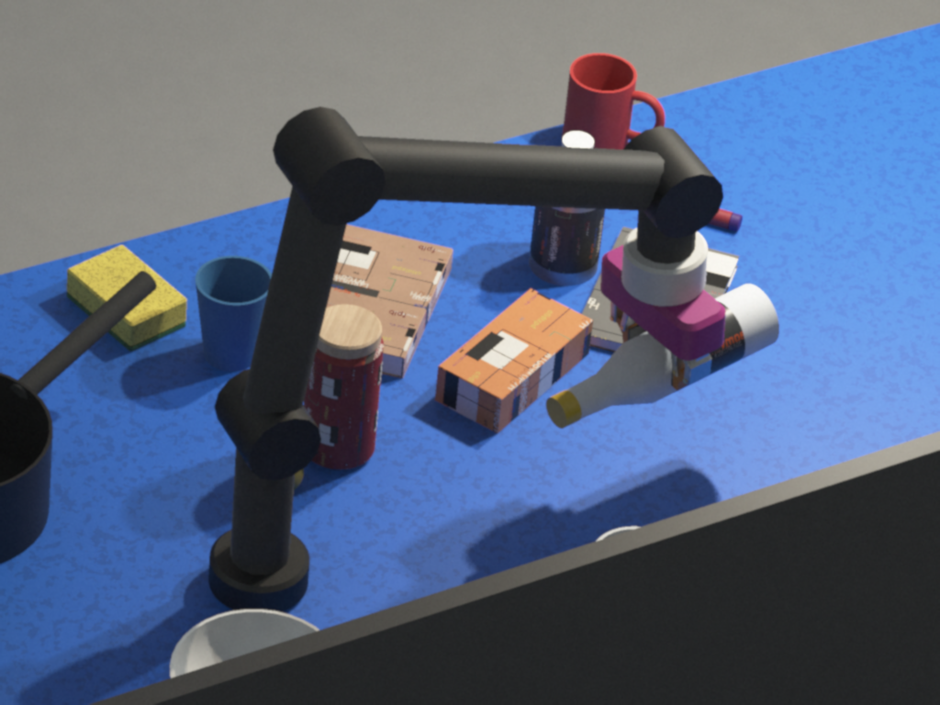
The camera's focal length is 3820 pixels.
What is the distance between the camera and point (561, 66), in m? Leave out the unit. 5.07
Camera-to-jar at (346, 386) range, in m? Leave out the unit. 3.41
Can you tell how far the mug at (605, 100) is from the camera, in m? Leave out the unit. 3.82
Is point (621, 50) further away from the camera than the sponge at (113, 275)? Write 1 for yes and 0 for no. 1
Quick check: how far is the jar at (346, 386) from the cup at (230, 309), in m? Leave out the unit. 0.17
